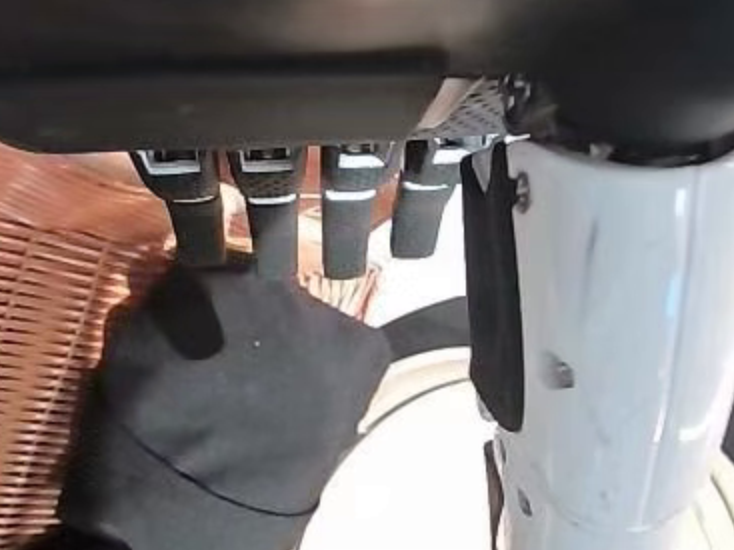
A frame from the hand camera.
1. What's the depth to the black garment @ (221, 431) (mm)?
240 millimeters.
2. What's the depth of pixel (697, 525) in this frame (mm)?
285 millimeters.
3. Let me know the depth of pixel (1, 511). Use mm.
263 millimeters.
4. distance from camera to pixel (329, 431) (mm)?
250 millimeters.
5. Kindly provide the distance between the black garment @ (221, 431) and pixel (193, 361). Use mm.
29 millimeters.
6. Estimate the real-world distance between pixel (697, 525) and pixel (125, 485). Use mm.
241 millimeters.
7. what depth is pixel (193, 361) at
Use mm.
241 millimeters.
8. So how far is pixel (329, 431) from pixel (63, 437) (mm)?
121 millimeters.
